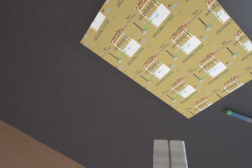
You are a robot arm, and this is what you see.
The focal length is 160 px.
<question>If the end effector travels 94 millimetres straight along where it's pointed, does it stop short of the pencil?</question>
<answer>Yep</answer>
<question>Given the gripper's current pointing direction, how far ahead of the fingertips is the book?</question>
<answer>Approx. 138 millimetres</answer>
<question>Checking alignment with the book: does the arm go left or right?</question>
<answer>Right</answer>
